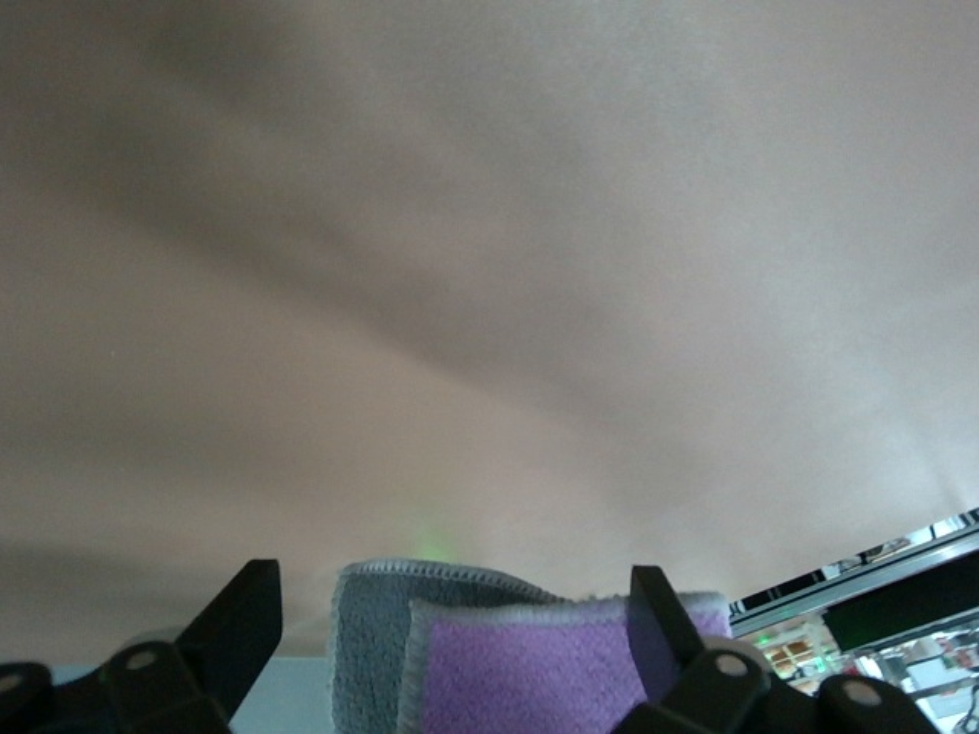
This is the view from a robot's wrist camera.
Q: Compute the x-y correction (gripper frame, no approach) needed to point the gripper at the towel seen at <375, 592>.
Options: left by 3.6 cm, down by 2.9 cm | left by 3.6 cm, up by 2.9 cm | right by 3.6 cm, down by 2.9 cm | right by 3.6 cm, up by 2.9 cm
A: left by 3.6 cm, down by 2.9 cm
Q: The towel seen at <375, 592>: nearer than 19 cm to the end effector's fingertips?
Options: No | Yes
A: Yes
